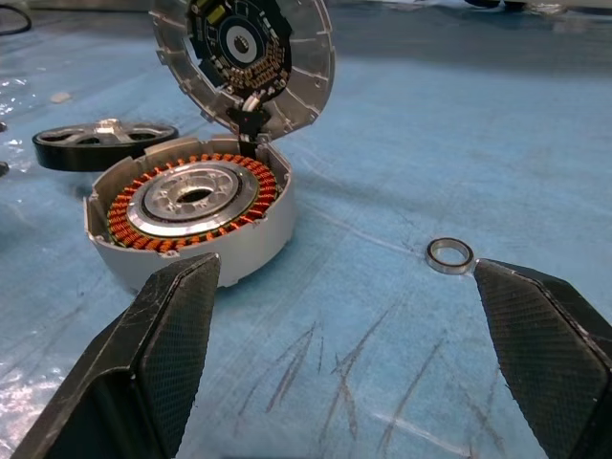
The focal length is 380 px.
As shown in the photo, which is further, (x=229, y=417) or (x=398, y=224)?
(x=398, y=224)

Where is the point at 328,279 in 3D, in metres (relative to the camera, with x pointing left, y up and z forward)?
(-0.012, -0.022, 0.163)

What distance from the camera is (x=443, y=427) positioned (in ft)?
0.38

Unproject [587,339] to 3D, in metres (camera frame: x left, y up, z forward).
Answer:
(-0.048, -0.019, 0.063)

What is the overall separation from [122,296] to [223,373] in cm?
6.5

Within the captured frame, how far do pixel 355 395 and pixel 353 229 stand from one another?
0.08 m

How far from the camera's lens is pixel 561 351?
6.8cm

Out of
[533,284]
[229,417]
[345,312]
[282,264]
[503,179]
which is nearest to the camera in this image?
[533,284]

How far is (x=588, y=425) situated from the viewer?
0.06 metres

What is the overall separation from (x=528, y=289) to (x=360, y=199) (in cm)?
12.8

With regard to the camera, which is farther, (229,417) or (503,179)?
(503,179)

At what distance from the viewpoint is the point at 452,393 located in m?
0.12

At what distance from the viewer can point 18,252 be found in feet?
0.65

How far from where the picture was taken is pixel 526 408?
3.09 inches

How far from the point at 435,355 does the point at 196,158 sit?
149mm

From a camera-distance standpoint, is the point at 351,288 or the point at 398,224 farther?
the point at 398,224

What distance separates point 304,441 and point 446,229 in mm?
115

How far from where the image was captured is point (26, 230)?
0.693ft

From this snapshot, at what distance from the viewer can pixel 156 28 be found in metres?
0.18

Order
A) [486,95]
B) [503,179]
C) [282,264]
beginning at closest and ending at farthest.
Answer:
[282,264] < [503,179] < [486,95]

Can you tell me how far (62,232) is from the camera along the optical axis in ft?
0.68

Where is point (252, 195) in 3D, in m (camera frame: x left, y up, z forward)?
(0.021, 0.015, 0.169)

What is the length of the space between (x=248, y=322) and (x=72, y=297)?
0.281ft
